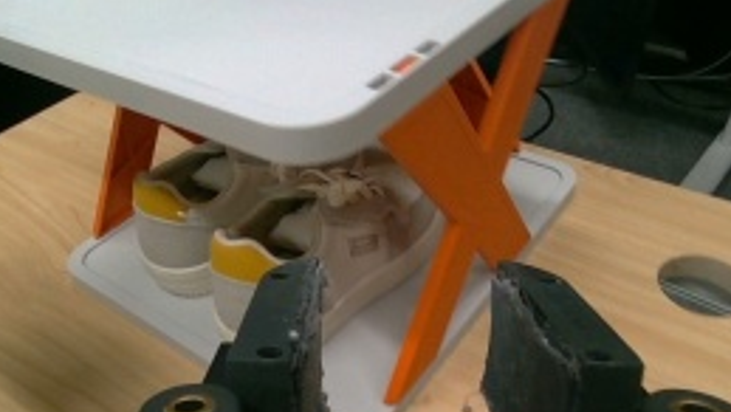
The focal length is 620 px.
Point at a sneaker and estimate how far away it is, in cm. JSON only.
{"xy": [348, 213], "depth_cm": 31.1}
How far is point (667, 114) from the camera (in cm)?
165.3
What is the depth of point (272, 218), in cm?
32.5
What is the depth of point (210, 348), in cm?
32.8
